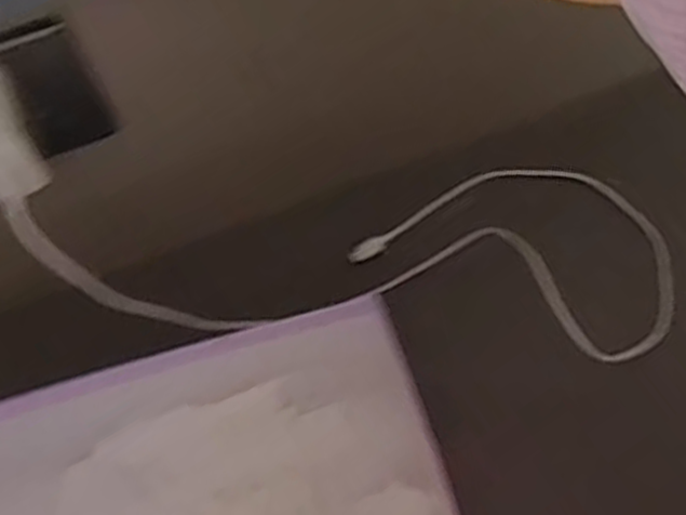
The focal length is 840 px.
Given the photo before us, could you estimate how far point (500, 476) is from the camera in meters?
0.515

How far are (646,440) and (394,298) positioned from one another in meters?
0.178

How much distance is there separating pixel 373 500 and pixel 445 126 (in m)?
0.280

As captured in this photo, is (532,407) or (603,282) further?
(603,282)

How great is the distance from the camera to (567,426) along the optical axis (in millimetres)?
517

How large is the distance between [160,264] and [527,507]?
11.29 inches

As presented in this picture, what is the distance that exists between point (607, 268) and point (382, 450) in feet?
0.673

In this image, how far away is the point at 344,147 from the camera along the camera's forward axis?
62.2 centimetres

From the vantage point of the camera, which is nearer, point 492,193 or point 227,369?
point 227,369

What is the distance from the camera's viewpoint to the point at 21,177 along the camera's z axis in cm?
44.5

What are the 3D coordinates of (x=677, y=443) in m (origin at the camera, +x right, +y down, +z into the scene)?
(0.201, 0.111, 0.497)

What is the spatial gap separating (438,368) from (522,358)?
0.054 metres

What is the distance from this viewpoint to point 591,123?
0.613 metres

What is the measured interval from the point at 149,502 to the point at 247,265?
0.176m

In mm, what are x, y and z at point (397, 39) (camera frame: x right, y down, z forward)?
(39, -156, 602)

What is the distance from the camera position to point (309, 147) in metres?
0.615

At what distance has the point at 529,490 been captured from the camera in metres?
0.511

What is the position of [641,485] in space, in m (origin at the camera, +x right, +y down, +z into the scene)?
(0.179, 0.137, 0.498)

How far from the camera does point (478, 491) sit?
20.23 inches

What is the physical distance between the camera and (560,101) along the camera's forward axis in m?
0.612
